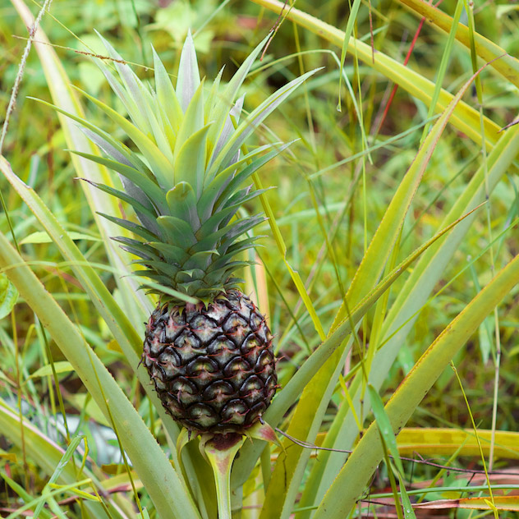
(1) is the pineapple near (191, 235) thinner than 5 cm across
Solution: No
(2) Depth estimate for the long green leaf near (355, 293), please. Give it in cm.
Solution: 67.5 cm
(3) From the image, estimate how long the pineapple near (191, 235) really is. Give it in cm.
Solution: 30.8 cm
